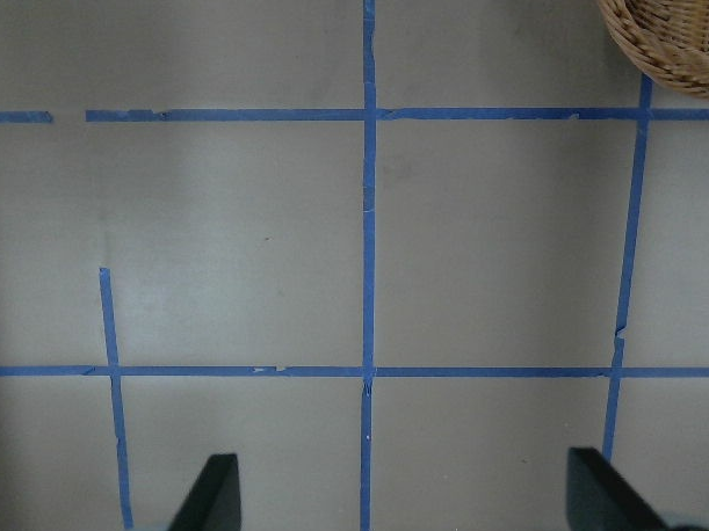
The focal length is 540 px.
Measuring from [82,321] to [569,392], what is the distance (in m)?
0.471

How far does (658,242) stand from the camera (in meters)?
0.483

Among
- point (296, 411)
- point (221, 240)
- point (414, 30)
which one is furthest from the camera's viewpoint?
point (296, 411)

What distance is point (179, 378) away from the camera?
524 millimetres

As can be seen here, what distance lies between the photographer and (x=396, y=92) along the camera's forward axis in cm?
46.3

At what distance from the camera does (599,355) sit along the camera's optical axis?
507 millimetres

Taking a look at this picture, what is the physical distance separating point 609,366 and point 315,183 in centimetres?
32.9

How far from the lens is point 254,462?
0.541 metres

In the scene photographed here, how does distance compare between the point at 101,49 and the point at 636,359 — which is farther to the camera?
the point at 636,359

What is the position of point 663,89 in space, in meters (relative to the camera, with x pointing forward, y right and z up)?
(0.454, 0.265, 0.151)

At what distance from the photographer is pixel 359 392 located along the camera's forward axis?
522mm

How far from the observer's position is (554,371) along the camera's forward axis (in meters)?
0.512

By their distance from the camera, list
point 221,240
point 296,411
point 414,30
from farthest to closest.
point 296,411, point 221,240, point 414,30

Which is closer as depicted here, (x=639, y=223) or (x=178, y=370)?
(x=639, y=223)

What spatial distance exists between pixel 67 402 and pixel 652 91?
0.614 m

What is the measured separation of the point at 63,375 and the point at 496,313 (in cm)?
42.2

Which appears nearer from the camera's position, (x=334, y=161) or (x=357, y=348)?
(x=334, y=161)

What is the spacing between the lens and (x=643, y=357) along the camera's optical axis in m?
0.507

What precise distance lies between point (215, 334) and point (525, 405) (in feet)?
1.008

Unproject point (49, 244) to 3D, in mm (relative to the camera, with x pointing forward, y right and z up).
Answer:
(499, -282, 20)

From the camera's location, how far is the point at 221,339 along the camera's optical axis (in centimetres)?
51.4

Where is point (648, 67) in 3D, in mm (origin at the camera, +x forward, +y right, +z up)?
(392, 217, 147)

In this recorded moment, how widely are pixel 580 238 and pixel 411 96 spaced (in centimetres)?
19.9
